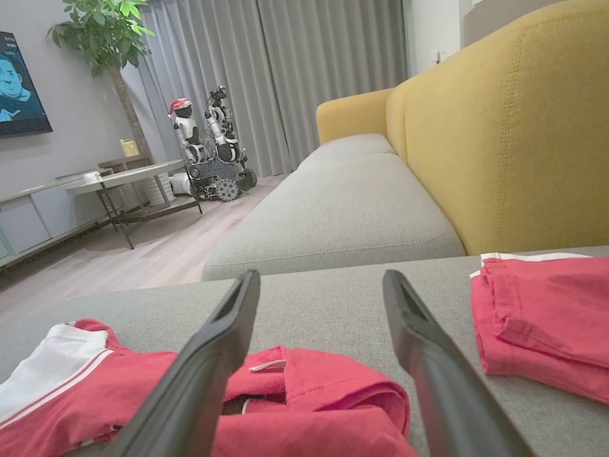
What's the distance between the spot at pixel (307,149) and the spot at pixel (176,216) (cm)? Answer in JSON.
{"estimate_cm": 171}
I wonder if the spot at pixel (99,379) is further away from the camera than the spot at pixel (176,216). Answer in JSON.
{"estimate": false}
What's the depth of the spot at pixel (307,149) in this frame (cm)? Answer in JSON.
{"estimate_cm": 372}
